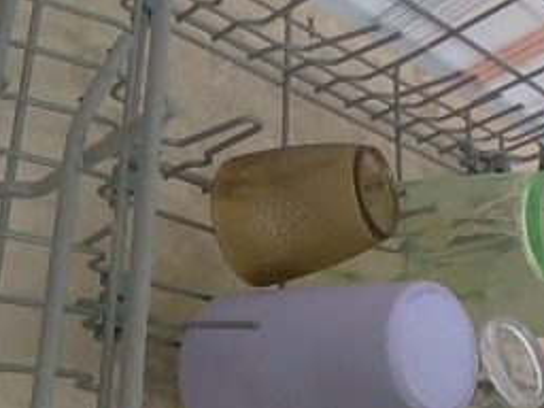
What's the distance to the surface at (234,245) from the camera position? The camera's distance to the surface at (234,245) comes out to 42.4 centimetres.
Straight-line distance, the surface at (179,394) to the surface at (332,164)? The surface at (179,394) and the surface at (332,164) are 15.4 centimetres apart.
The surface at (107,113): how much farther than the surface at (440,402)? The range offset of the surface at (107,113) beyond the surface at (440,402) is 14.0 centimetres.
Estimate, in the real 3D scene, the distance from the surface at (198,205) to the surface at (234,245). The surface at (198,205) and the surface at (234,245) sit about 9.1 centimetres from each other.
